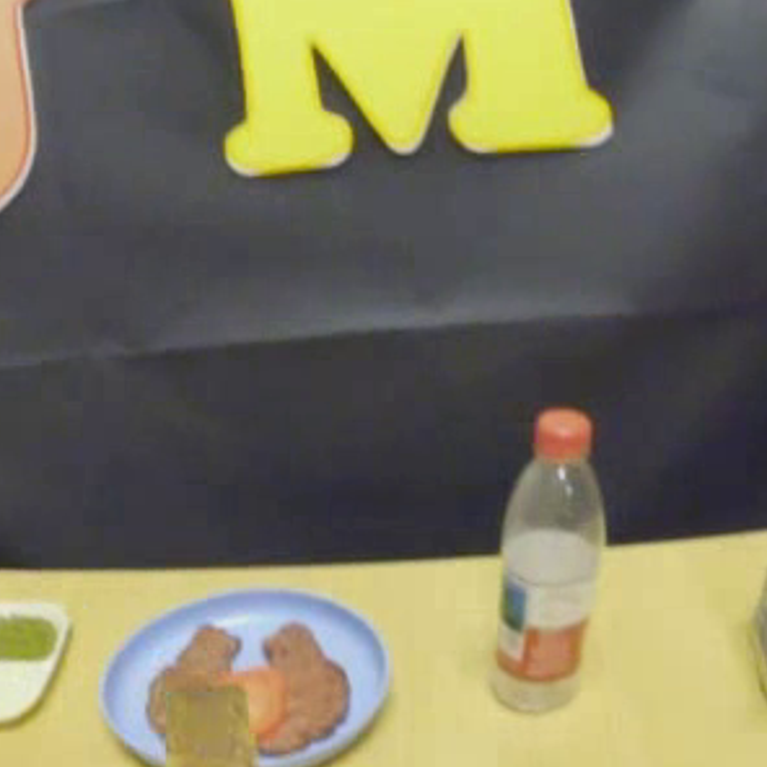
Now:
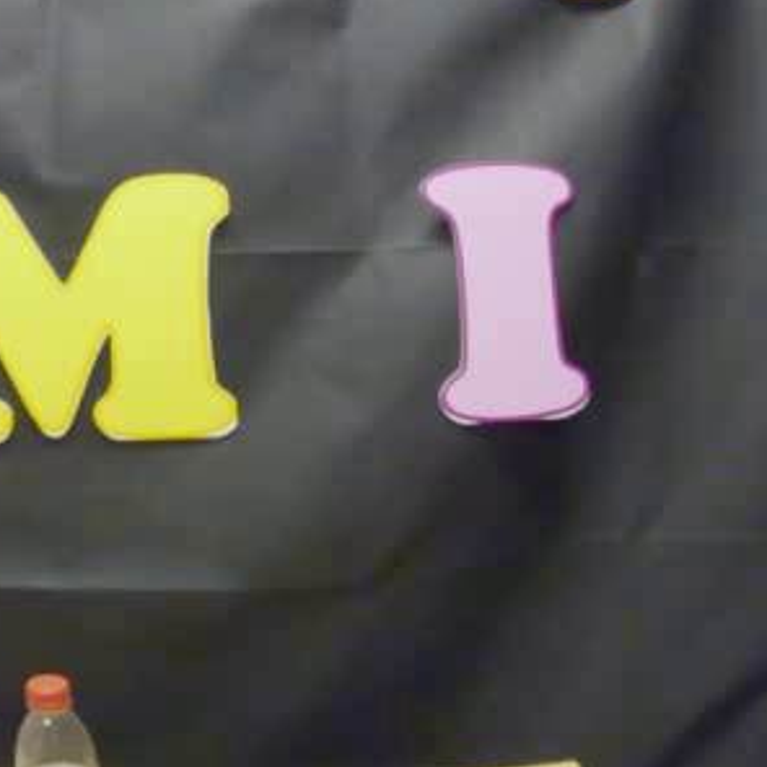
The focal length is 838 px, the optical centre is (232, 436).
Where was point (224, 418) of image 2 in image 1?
[598, 123]
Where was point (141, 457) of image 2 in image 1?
[502, 174]
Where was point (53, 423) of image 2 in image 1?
[401, 136]
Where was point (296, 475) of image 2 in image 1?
[678, 187]
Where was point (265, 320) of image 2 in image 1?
[625, 27]
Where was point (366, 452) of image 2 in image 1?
[750, 161]
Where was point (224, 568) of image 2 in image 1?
[612, 303]
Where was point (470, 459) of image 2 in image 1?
out of view
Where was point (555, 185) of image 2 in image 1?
out of view
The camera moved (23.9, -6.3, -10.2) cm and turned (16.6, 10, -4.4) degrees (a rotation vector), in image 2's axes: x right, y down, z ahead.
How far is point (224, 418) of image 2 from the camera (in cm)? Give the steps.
Match in image 1: (598, 123)
Lens distortion: too large to triangulate
Depth ~ 88.4 cm
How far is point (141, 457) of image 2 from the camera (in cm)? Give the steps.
Match in image 1: (502, 174)
Lens distortion: too large to triangulate
Depth ~ 88.8 cm
